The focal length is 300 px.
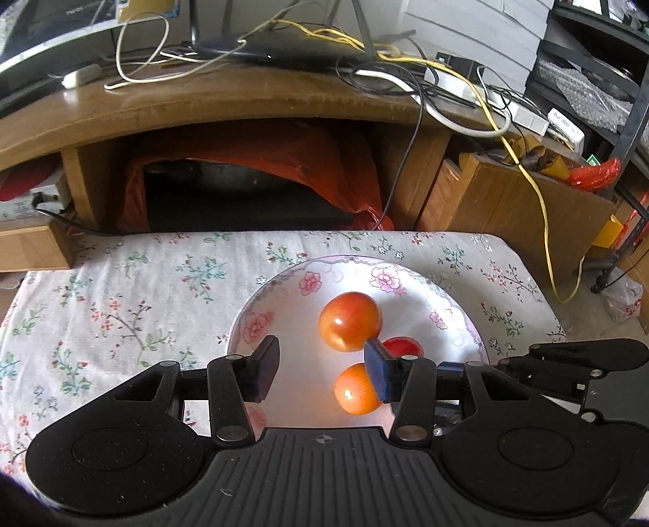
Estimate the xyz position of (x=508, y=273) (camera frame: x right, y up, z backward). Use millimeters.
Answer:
(211, 0, -300)

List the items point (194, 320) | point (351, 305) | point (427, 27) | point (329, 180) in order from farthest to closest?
point (427, 27), point (329, 180), point (194, 320), point (351, 305)

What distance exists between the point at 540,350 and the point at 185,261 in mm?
286

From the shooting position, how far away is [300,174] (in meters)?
0.312

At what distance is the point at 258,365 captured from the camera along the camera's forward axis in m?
0.105

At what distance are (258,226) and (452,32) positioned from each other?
1.877ft

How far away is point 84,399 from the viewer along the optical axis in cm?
15.0

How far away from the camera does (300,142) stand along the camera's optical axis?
33.1 centimetres

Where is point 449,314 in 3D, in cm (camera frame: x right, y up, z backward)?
(9.9, -3.2, -22.2)

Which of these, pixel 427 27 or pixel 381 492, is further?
pixel 427 27

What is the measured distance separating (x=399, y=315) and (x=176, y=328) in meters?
0.174

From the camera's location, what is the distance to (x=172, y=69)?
0.844 feet

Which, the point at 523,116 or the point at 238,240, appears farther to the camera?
the point at 523,116

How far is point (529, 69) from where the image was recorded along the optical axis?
50.0cm

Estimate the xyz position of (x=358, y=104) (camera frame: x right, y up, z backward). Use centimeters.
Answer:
(3.1, 14.8, -23.5)

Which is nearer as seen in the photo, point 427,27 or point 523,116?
point 523,116

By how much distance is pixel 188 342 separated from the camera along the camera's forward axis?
204mm

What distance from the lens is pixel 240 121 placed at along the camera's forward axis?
0.330 metres

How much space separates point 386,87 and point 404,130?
0.148 metres

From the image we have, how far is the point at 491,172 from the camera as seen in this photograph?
0.280 metres

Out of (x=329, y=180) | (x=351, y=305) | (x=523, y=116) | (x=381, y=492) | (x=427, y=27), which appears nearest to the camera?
(x=381, y=492)

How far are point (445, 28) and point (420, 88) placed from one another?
15.64 inches

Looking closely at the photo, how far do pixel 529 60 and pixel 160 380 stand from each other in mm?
899
